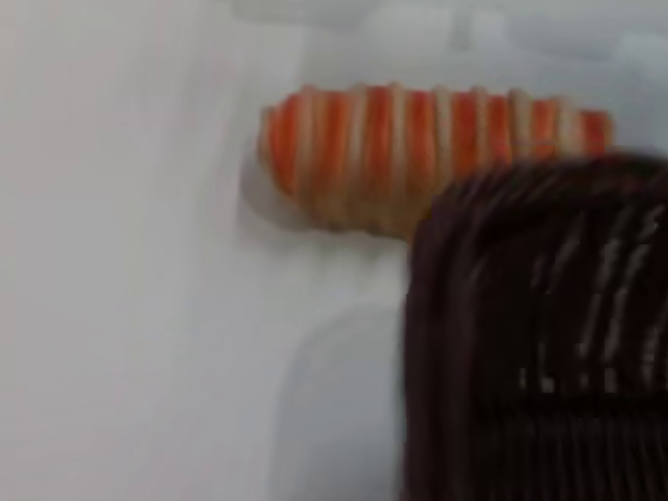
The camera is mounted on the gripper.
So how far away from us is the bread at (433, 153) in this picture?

0.409 m.

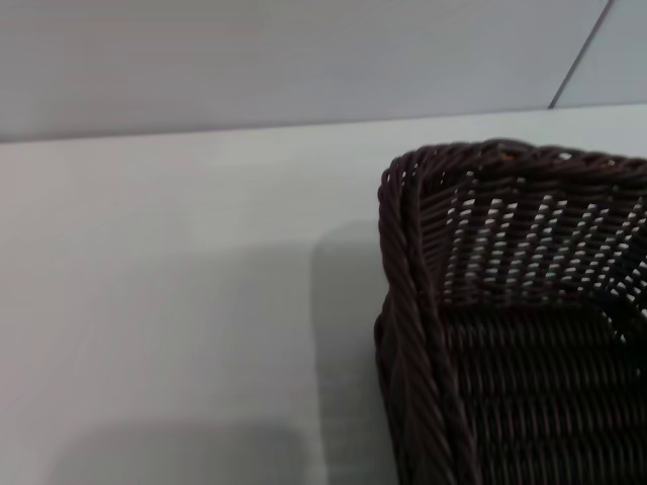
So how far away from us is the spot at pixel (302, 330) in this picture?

0.387 m.

